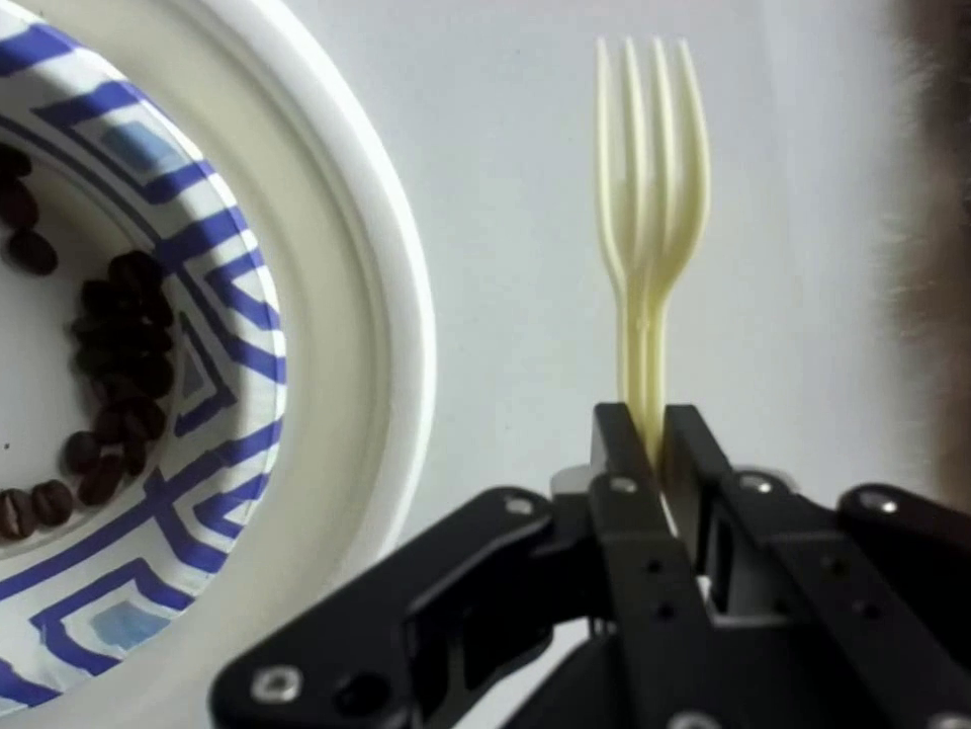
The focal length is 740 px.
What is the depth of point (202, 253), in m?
0.151
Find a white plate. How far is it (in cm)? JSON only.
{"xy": [222, 57], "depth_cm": 16.6}
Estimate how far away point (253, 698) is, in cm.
8.2
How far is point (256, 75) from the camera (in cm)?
16.7
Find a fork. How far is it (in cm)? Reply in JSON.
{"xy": [648, 221], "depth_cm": 17.1}
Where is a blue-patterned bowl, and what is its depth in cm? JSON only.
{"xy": [10, 621], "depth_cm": 16.3}
